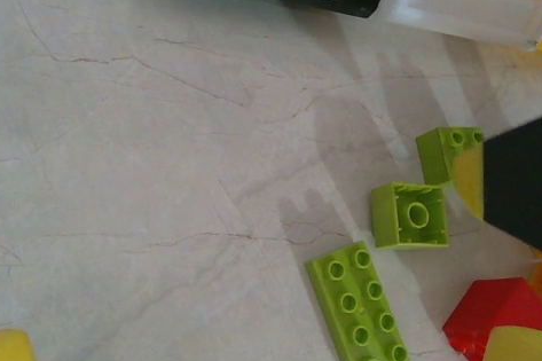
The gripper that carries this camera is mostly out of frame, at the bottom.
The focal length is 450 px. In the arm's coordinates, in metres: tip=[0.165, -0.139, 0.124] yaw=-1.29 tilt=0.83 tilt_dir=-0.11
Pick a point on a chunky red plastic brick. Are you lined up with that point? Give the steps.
Chunky red plastic brick: at (499, 301)
Where the gripper would land if it went straight down: (158, 336)
Gap right in the picture ≈ 0.164 m
Gap up in the picture ≈ 0.013 m
Picture right, in the arm's axes = (cos(yaw), sin(yaw)) = (cos(-1.29), sin(-1.29)) = (0.277, -0.961)
Picture up, in the arm's axes = (-sin(yaw), cos(yaw)) = (0.961, 0.277)
Move = gap right · picture right + gap up · picture up = 0.164 · (0.277, -0.961) + 0.013 · (0.961, 0.277) = (0.058, -0.154) m
Target = tip + move = (0.165, -0.139) + (0.058, -0.154) = (0.223, -0.293) m
Length of the move = √(0.058² + (-0.154)²) = 0.165 m
Lined up (within 0.02 m)? 0.165 ≥ 0.02, so no
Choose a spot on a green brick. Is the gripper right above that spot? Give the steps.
Green brick: at (344, 277)
Where the gripper would land if it went straight down: (158, 336)
Gap right in the picture ≈ 0.084 m
Gap up in the picture ≈ 0.025 m
Picture right, in the arm's axes = (cos(yaw), sin(yaw)) = (cos(-1.29), sin(-1.29)) = (0.277, -0.961)
Picture up, in the arm's axes = (-sin(yaw), cos(yaw)) = (0.961, 0.277)
Move = gap right · picture right + gap up · picture up = 0.084 · (0.277, -0.961) + 0.025 · (0.961, 0.277) = (0.047, -0.074) m
Target = tip + move = (0.165, -0.139) + (0.047, -0.074) = (0.212, -0.213) m
Length of the move = √(0.047² + (-0.074)²) = 0.088 m
Lined up (within 0.02 m)? 0.088 ≥ 0.02, so no
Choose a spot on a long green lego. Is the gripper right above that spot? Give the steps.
Long green lego: at (442, 143)
Where the gripper would land if it went straight down: (158, 336)
Gap right in the picture ≈ 0.147 m
Gap up in the picture ≈ 0.098 m
Picture right, in the arm's axes = (cos(yaw), sin(yaw)) = (cos(-1.29), sin(-1.29)) = (0.277, -0.961)
Picture up, in the arm's axes = (-sin(yaw), cos(yaw)) = (0.961, 0.277)
Move = gap right · picture right + gap up · picture up = 0.147 · (0.277, -0.961) + 0.098 · (0.961, 0.277) = (0.135, -0.114) m
Target = tip + move = (0.165, -0.139) + (0.135, -0.114) = (0.300, -0.253) m
Length of the move = √(0.135² + (-0.114)²) = 0.177 m
Lined up (within 0.02 m)? 0.177 ≥ 0.02, so no
